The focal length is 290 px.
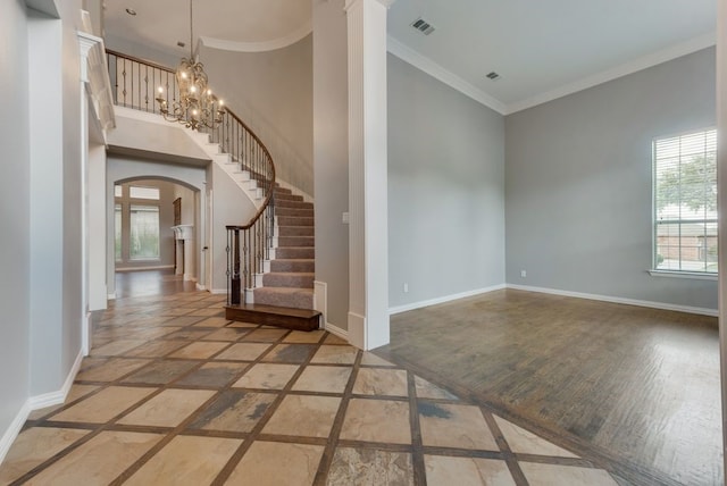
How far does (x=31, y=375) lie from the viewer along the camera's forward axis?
5.84ft

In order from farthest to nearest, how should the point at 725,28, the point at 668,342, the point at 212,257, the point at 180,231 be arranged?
1. the point at 180,231
2. the point at 212,257
3. the point at 668,342
4. the point at 725,28

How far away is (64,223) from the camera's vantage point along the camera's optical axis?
1.93 metres

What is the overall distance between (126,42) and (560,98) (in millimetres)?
8780

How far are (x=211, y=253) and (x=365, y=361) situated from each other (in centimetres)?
423

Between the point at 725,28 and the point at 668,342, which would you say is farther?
the point at 668,342

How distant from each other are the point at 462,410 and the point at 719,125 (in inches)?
67.9

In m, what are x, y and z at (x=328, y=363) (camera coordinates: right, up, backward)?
(-0.29, -1.00, -2.43)

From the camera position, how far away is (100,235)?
4625 millimetres

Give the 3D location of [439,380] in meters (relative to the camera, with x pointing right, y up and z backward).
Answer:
(0.56, -1.02, -2.16)

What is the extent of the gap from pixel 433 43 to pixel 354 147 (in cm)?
261

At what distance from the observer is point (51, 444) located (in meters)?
1.47

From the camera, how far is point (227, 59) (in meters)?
6.53

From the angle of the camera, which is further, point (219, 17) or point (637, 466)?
point (219, 17)

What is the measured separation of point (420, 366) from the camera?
2.40 metres

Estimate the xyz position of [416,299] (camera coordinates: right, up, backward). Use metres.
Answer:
(0.80, -0.86, -4.46)

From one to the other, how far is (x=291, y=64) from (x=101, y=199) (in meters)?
4.51

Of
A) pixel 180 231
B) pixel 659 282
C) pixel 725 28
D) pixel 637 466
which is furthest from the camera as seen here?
pixel 180 231

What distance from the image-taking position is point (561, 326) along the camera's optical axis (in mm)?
3492

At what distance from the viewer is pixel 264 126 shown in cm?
670

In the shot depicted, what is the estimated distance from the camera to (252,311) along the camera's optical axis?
3508 millimetres

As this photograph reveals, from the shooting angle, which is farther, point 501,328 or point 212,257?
point 212,257

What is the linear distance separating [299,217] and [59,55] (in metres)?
3.68
